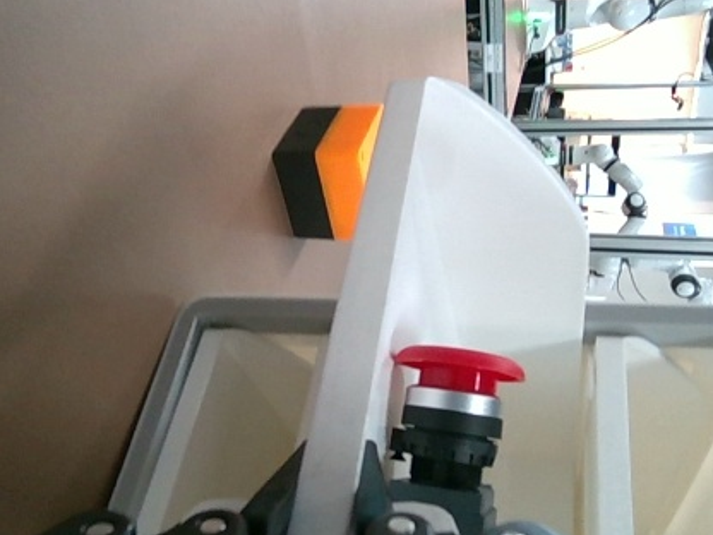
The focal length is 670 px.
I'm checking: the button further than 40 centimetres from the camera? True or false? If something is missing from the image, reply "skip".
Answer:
false
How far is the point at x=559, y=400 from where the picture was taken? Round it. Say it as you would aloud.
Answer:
twenty-eight centimetres
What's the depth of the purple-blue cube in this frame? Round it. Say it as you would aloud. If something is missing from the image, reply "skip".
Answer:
skip
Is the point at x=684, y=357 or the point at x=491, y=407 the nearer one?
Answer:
the point at x=491, y=407
